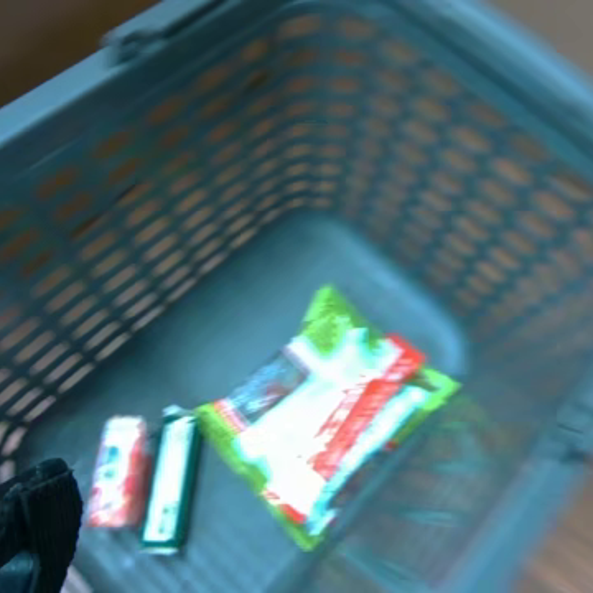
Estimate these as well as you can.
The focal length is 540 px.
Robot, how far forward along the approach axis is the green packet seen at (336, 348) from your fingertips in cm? around 31.0cm
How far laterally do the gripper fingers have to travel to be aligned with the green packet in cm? 0.9cm left
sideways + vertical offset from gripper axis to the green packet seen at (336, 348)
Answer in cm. 0.9cm left, 16.1cm down
